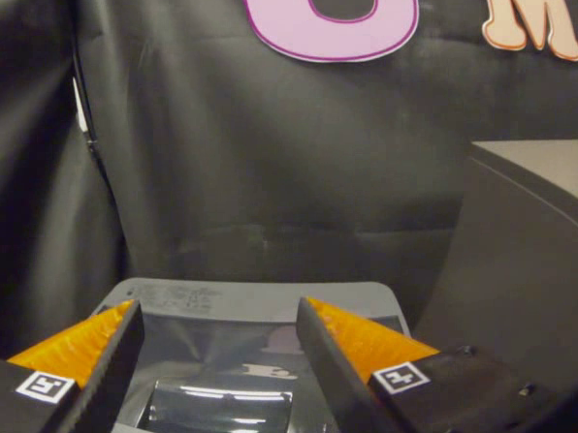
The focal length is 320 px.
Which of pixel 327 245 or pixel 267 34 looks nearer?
pixel 267 34

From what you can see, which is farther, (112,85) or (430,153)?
(430,153)

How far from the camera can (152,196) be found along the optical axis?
17.86 inches

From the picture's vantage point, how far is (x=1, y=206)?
27.2 centimetres

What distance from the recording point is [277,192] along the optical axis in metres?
0.523

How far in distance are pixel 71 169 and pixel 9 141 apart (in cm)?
11.5

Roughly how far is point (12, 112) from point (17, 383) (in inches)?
15.58

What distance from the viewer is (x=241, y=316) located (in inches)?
13.24

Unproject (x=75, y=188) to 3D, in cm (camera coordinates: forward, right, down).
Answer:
(38.5, -30.8, -4.0)

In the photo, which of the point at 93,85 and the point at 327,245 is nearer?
the point at 93,85

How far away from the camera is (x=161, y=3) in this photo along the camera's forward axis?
0.352 metres

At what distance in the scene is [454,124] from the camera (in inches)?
17.65

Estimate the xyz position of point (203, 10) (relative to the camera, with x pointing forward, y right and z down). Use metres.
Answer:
(0.372, -0.114, -0.358)

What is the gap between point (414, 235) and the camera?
552 millimetres

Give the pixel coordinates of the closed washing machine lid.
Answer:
(215, 361)

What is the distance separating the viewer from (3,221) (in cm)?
27.7

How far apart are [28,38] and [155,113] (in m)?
0.240

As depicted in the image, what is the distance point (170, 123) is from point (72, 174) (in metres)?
0.179
